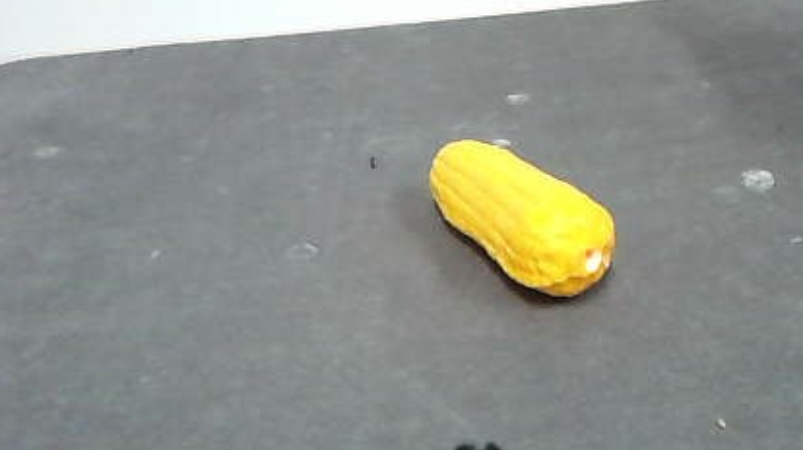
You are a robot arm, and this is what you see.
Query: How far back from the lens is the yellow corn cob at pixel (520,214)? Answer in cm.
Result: 36.4 cm
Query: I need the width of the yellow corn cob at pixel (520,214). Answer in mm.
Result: 46 mm
